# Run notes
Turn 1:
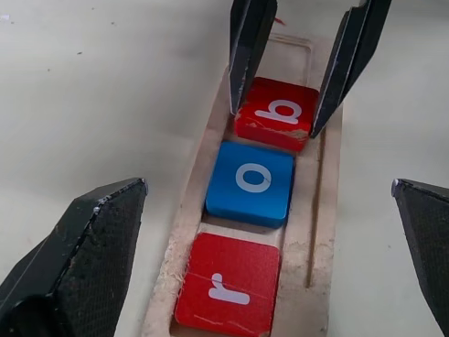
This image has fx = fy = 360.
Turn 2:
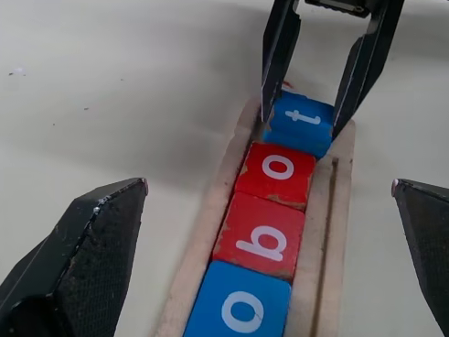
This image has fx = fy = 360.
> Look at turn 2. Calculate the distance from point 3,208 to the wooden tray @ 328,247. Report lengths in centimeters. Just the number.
14
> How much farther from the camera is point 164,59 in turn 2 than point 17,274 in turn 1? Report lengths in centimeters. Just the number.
16
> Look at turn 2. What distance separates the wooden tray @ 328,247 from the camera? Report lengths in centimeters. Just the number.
15
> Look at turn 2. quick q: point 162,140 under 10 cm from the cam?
No
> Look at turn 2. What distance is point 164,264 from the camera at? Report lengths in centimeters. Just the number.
15
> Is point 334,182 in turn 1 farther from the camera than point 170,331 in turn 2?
Yes
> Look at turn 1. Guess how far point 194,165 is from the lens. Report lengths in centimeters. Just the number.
15
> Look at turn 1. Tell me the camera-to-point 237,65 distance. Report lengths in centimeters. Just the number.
15
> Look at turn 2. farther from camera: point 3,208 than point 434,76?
No
